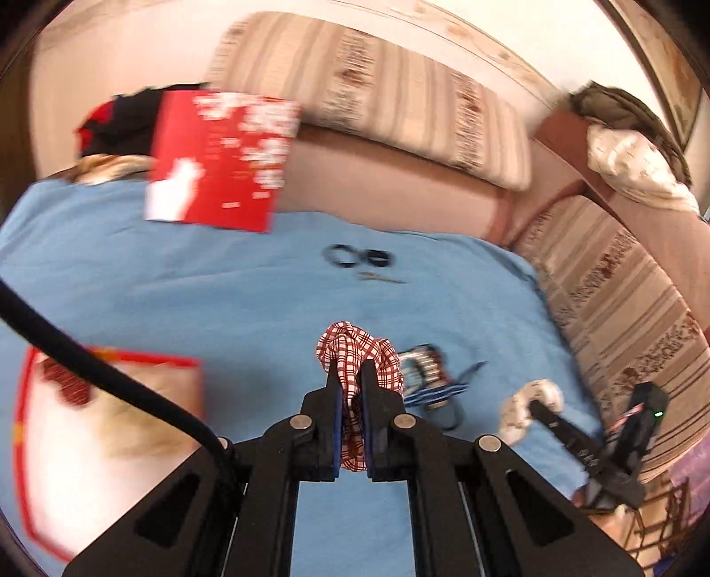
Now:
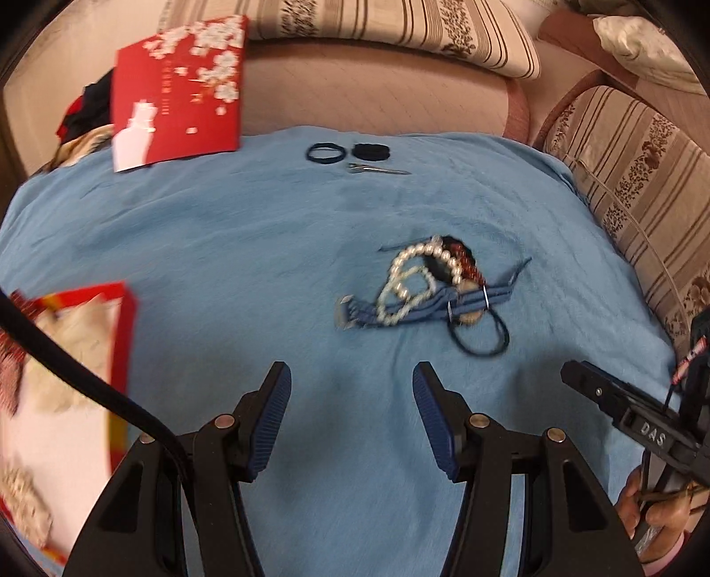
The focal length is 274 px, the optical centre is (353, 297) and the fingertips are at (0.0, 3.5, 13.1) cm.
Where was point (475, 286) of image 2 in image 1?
[444, 383]
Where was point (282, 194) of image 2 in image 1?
[307, 296]
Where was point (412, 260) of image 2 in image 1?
[402, 362]
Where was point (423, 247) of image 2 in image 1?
[410, 354]
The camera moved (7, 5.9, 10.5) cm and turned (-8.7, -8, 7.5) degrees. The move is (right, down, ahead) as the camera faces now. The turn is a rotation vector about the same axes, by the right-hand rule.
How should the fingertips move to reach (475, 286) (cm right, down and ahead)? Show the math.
Match in image 1: (444, 383)
Lens distortion: too large to triangulate
Depth by eye ≈ 23.0 cm
Right of the camera ≈ 11.1 cm
Down from the camera ≈ -1.0 cm
Offset = (right, down, depth) − fingertips = (11.1, -1.0, 23.0) − (0.0, 3.5, 13.1) = (11.1, -4.5, 9.9) cm
Between the fingers? no
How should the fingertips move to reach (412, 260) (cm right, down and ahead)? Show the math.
Match in image 1: (402, 362)
Lens distortion: too large to triangulate
Depth by eye ≈ 25.6 cm
Right of the camera ≈ 5.6 cm
Down from the camera ≈ -3.6 cm
Offset = (right, down, depth) − fingertips = (5.6, -3.6, 25.6) − (0.0, 3.5, 13.1) = (5.6, -7.1, 12.5) cm
Between the fingers? no
